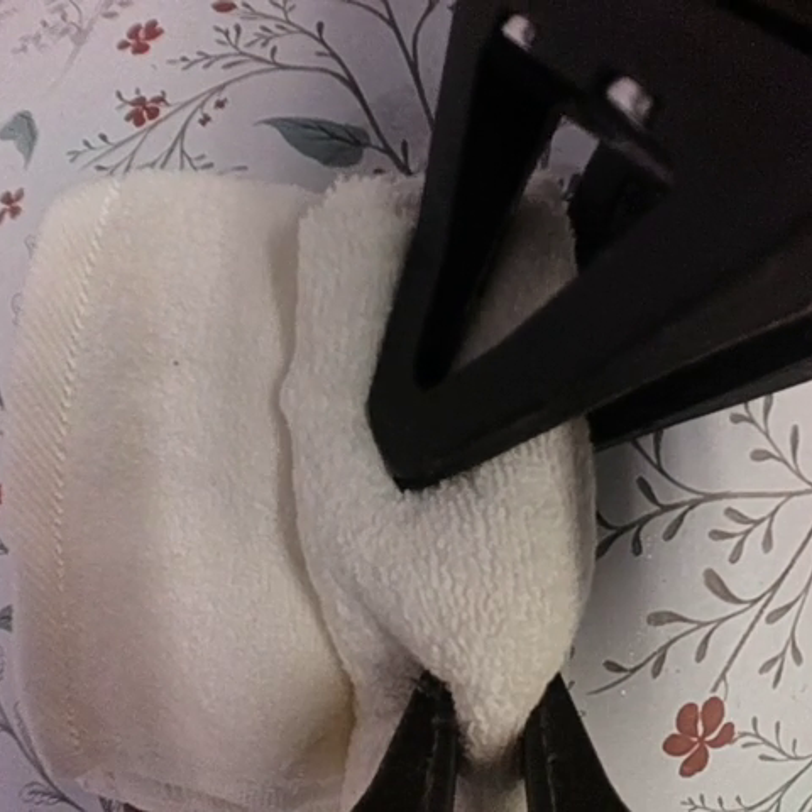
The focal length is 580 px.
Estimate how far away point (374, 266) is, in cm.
9.1
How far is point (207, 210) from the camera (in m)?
0.102
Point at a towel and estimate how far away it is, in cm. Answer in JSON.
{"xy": [457, 579], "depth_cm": 7.8}
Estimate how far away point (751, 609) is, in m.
0.122
